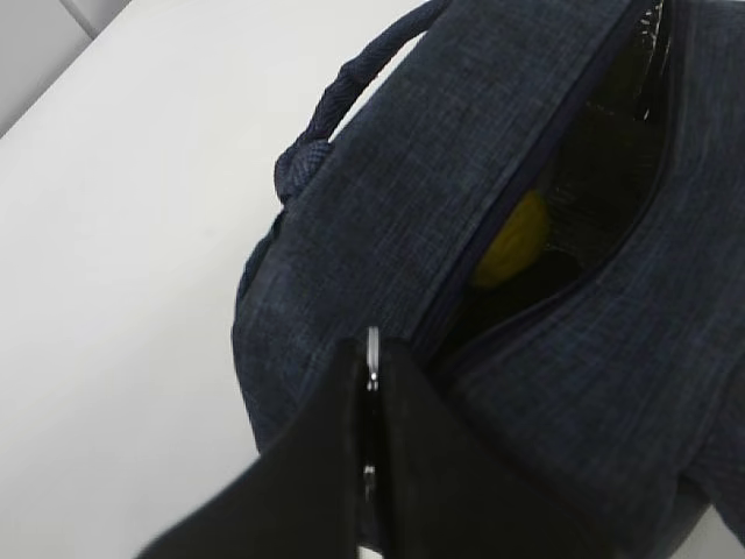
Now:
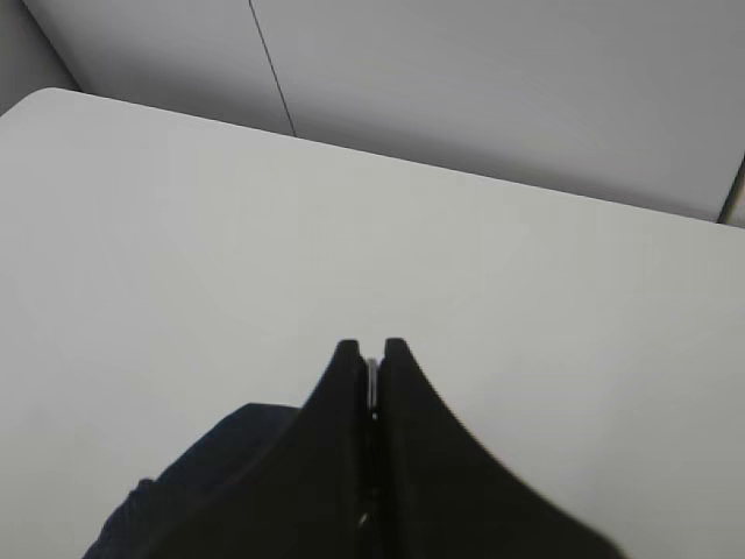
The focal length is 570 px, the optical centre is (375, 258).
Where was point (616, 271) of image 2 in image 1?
out of view
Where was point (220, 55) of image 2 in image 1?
out of view
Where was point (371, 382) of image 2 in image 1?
on the gripper
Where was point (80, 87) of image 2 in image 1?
out of view
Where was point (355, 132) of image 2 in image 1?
out of view
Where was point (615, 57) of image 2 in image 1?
out of view
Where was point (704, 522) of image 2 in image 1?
out of view
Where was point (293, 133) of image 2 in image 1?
out of view
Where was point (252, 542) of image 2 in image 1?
on the gripper
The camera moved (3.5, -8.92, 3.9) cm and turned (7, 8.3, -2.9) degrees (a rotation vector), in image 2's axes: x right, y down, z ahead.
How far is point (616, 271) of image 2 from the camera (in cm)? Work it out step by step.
In image 1: out of view, so can't triangulate
Estimated depth ≈ 40.4 cm
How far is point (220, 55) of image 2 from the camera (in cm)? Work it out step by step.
In image 1: out of view, so can't triangulate
Estimated depth ≈ 58.4 cm
